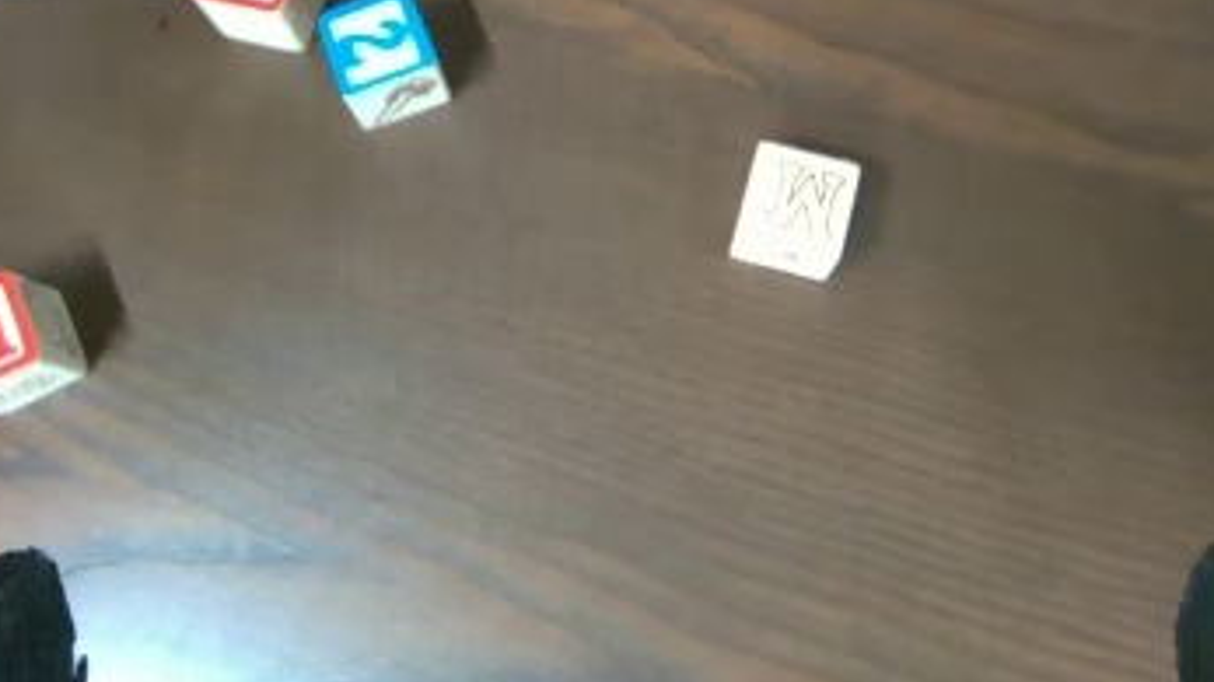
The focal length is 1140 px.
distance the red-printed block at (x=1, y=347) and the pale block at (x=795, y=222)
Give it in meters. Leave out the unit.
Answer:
0.228
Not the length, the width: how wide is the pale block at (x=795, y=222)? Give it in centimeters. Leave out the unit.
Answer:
3.0
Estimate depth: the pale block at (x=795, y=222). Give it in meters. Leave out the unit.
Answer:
0.324
